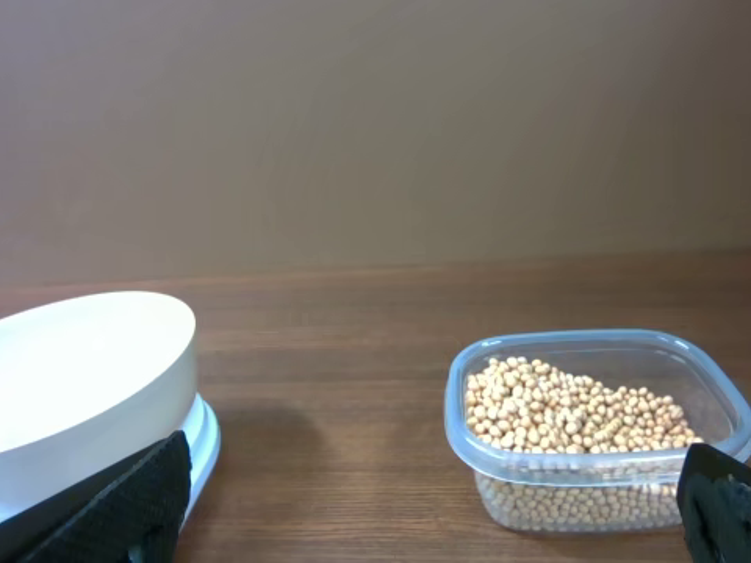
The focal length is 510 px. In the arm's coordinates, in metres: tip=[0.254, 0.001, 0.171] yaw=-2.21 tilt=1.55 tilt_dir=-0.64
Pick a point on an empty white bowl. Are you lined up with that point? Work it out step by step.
Empty white bowl: pixel (57, 383)
Where the gripper would land if lowered vertically: below the picture
Gap right in the picture ~ -0.281 m
Gap up in the picture ~ 0.219 m
Picture right, in the arm's axes = (cos(yaw), sin(yaw)) = (cos(-2.21), sin(-2.21)) = (-0.597, -0.803)
Picture up, in the arm's axes = (-sin(yaw), cos(yaw)) = (0.803, -0.597)
Move = gap right * picture right + gap up * picture up = -0.281 * (-0.597, -0.803) + 0.219 * (0.803, -0.597) = (0.344, 0.095) m
New position = tip + move = (0.254, 0.001) + (0.344, 0.095) = (0.598, 0.096) m
Length of the move = sqrt(0.344**2 + 0.095**2) = 0.357 m
Lined up (within 0.02 m)? 0.357 >= 0.02, so no
